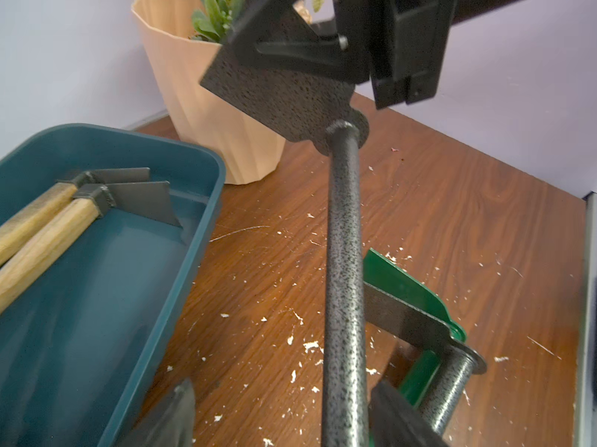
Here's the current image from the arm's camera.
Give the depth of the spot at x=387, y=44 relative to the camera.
128 mm
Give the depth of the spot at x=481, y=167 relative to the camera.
524 mm
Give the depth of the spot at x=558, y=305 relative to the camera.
352 mm
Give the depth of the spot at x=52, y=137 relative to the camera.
307 mm
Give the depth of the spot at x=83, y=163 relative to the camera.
340 mm
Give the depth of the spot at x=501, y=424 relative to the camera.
251 mm
